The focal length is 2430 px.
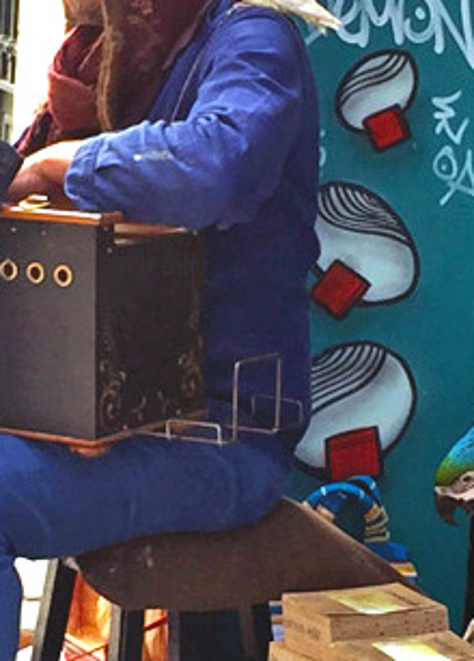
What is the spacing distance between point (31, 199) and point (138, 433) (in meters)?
0.43

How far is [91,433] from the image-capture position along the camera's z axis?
385cm

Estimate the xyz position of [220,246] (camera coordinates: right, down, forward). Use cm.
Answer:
(-3, -14, 411)

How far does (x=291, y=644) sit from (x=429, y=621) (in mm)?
222

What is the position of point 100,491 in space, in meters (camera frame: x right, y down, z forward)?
(-0.22, 0.26, 3.92)

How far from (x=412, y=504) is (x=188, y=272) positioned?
117 cm

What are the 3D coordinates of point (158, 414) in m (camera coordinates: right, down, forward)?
(-0.13, 0.14, 3.97)

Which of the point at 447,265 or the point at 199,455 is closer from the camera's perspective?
the point at 199,455

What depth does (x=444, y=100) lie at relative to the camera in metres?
4.88

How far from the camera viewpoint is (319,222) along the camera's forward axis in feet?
16.1

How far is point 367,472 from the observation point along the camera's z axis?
4982mm

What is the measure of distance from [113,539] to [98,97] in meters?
0.77

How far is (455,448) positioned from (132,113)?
2.70 ft

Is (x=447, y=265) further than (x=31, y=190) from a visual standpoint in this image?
Yes

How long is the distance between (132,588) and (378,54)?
4.53 feet

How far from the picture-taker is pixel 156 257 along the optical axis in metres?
3.92

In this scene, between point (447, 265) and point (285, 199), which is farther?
point (447, 265)

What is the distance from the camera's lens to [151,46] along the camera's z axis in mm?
4134

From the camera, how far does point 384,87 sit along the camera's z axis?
193 inches

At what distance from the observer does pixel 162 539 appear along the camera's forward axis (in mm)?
4045

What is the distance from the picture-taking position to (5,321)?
390cm
